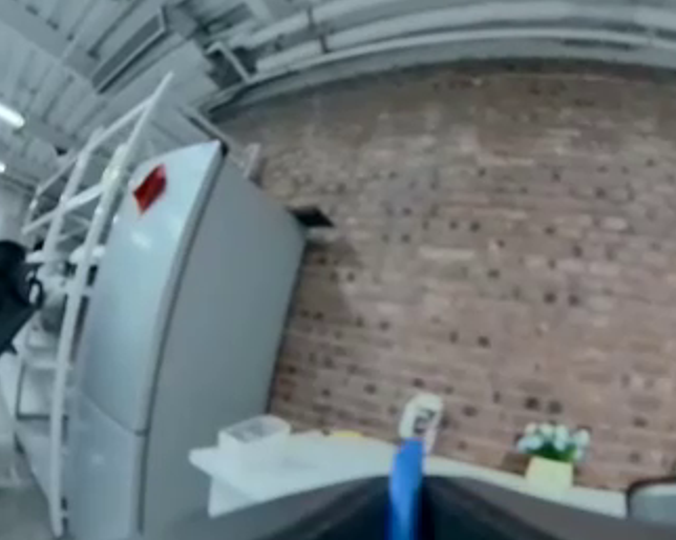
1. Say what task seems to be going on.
Possibly handling something blue near a white counter
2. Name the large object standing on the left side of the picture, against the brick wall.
It is a tall grey refrigerator.
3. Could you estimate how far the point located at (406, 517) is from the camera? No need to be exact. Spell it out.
eight centimetres
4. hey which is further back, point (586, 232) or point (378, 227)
point (378, 227)
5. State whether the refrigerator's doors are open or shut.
The refrigerator's doors are shut.
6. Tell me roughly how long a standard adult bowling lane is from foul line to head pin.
About 18 metres (60 feet)
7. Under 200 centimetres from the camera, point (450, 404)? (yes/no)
yes
